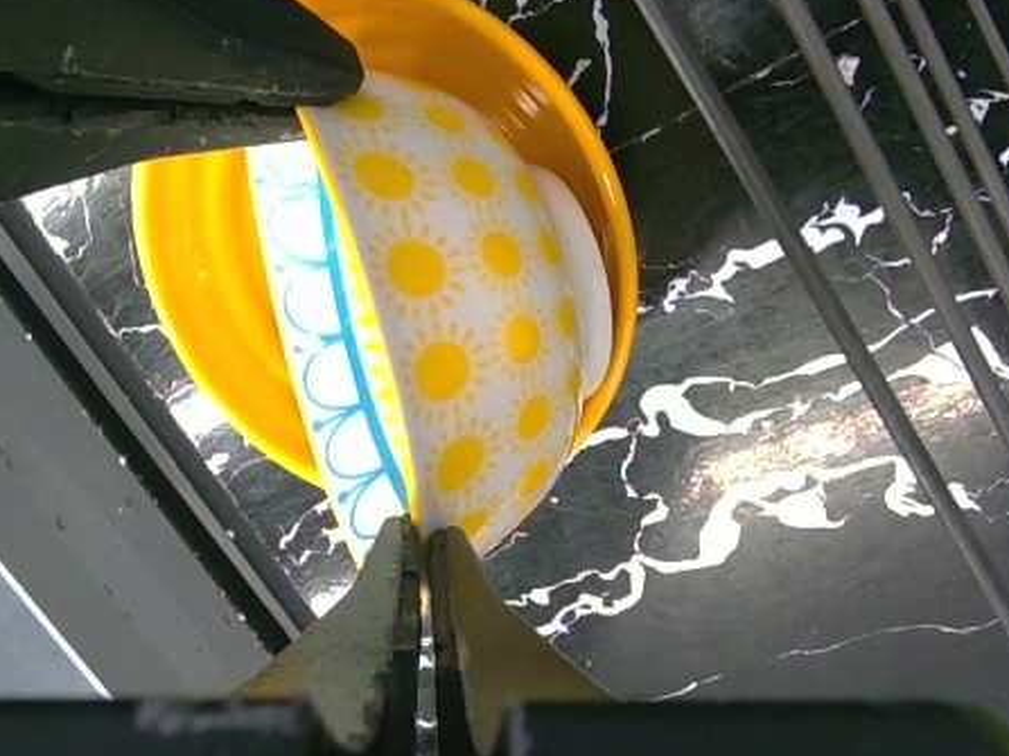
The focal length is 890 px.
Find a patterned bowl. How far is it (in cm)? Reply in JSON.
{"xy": [436, 269], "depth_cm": 13.7}
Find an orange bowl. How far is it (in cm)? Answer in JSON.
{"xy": [411, 28], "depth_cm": 18.2}
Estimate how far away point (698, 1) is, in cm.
21.1
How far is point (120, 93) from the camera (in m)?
0.104
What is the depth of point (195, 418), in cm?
34.2
